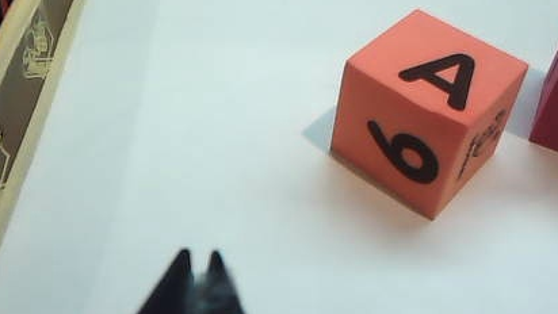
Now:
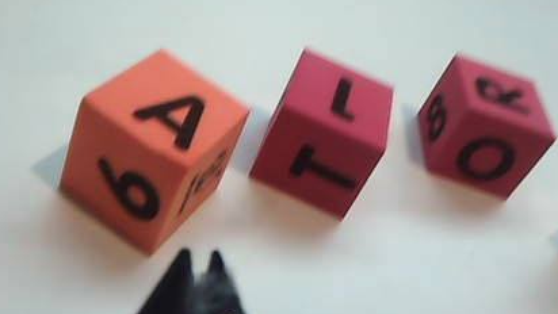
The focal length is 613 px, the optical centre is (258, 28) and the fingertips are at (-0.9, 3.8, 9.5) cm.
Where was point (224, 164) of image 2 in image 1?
[501, 125]
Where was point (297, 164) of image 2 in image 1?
out of view
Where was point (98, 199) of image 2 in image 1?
[371, 162]
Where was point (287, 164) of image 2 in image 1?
out of view
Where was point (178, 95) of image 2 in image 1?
[444, 54]
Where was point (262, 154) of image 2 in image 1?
[543, 115]
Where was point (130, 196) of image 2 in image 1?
[405, 159]
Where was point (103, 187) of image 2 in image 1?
[375, 150]
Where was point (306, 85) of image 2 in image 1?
out of view
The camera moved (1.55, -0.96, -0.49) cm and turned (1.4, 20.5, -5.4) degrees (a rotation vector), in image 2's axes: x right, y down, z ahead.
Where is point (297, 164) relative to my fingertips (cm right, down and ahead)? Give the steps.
Same point in image 1: out of view, so can't triangulate
Depth: about 28.7 cm
Right of the camera = (x - centre x) * depth / focal length = (297 - 258) * 28.7 / 613 = 1.8 cm
Down from the camera = (y - centre y) * depth / focal length = (164 - 28) * 28.7 / 613 = 6.4 cm
Offset = (right, down, depth) - fingertips = (1.8, 6.4, 28.7) - (-0.9, 3.8, 9.5) = (2.7, 2.6, 19.2) cm
Between the fingers? no
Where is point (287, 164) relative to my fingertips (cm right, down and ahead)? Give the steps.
Same point in image 1: out of view, so can't triangulate
Depth: about 28.9 cm
Right of the camera = (x - centre x) * depth / focal length = (287 - 258) * 28.9 / 613 = 1.4 cm
Down from the camera = (y - centre y) * depth / focal length = (164 - 28) * 28.9 / 613 = 6.4 cm
Offset = (right, down, depth) - fingertips = (1.4, 6.4, 28.9) - (-0.9, 3.8, 9.5) = (2.3, 2.6, 19.4) cm
Between the fingers? no
